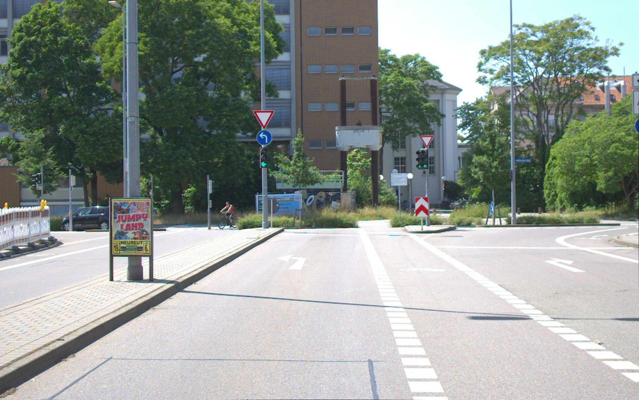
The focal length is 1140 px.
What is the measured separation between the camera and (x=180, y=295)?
16.5m

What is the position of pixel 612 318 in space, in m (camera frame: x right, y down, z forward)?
(3.77, 1.55, 14.56)

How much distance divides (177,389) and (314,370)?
59.9 inches

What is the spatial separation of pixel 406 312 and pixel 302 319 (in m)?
1.66

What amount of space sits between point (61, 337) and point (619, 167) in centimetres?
6504

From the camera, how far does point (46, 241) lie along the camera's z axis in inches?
1381

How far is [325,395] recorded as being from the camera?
874 centimetres

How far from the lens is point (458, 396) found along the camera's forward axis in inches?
342

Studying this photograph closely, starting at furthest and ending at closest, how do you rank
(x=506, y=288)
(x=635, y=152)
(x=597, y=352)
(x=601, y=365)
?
(x=635, y=152)
(x=506, y=288)
(x=597, y=352)
(x=601, y=365)

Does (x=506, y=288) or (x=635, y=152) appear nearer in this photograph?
(x=506, y=288)

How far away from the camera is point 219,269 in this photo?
21.2 metres

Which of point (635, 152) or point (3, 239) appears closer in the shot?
point (3, 239)

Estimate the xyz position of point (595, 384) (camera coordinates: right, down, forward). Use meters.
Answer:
(2.27, 1.52, 9.30)

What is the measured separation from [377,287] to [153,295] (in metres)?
4.69

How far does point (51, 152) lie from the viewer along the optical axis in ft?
257

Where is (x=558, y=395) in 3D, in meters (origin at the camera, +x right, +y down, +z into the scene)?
(1.84, 1.51, 8.69)

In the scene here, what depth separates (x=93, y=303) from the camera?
1418 centimetres

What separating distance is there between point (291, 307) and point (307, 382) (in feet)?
19.9

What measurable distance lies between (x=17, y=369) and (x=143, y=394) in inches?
45.6

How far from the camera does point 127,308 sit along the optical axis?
1371 cm

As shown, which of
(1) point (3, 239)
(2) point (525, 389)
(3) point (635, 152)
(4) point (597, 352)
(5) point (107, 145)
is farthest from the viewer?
(5) point (107, 145)

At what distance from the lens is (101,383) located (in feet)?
30.3
